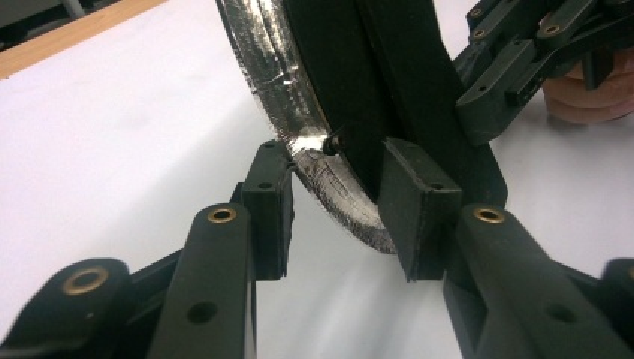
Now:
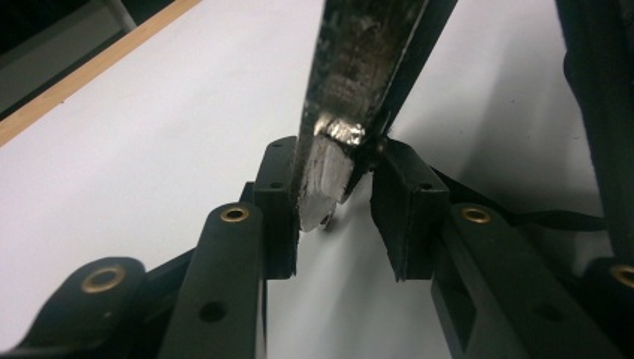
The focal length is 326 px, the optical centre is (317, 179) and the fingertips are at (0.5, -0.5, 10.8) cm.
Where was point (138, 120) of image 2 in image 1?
[97, 107]
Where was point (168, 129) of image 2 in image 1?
[130, 119]
